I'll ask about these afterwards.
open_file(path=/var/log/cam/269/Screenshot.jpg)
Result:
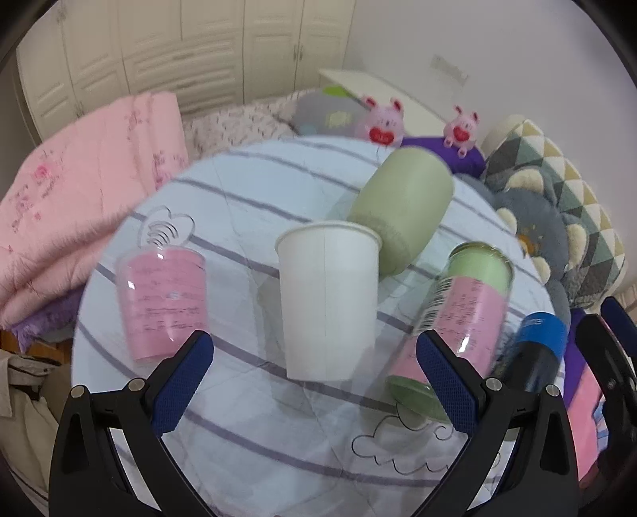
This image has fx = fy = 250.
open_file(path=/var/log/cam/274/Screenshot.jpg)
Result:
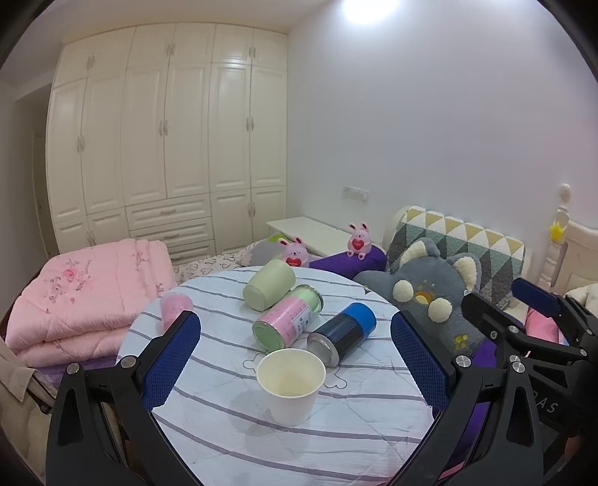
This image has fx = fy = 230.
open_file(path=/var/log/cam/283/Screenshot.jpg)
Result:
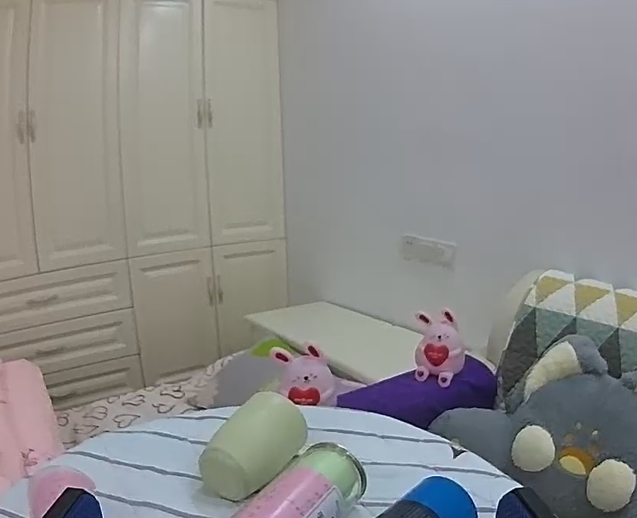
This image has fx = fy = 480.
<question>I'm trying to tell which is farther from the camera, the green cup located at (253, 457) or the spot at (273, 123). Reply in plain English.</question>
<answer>Depth comparison of the green cup located at (253, 457) and the spot at (273, 123): the farther is the spot at (273, 123).</answer>
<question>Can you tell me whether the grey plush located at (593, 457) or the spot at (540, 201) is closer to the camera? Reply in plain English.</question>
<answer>Of the grey plush located at (593, 457) and the spot at (540, 201), the shallower in depth is the grey plush located at (593, 457).</answer>
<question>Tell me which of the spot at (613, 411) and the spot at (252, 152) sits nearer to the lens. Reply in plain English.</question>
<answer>Looking at the spot at (613, 411) and the spot at (252, 152), what sits nearer the lens is the spot at (613, 411).</answer>
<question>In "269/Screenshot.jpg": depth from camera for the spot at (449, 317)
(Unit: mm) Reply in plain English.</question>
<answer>The spot at (449, 317) has a depth from the camera of 137mm.</answer>
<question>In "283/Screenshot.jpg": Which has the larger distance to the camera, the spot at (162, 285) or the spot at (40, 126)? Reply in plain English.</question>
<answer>Of the two, the spot at (162, 285) and the spot at (40, 126), the farther is the spot at (162, 285).</answer>
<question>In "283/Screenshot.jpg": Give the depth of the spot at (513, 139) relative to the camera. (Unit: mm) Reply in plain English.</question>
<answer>The distance between the lens and the spot at (513, 139) is 1290mm.</answer>
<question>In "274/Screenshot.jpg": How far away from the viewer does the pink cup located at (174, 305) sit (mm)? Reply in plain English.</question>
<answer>The camera is separated from the pink cup located at (174, 305) by 368mm.</answer>
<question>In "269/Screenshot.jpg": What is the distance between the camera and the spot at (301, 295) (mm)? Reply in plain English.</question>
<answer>The spot at (301, 295) lies at roughly 136mm from the camera.</answer>
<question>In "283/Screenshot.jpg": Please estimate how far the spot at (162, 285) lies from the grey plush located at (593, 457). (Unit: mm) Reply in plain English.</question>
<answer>distance from the spot at (162, 285) to the grey plush located at (593, 457) is roughly 1836mm</answer>
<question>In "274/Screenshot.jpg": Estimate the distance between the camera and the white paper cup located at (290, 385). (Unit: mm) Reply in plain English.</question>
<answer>The depth of the white paper cup located at (290, 385) is 259mm.</answer>
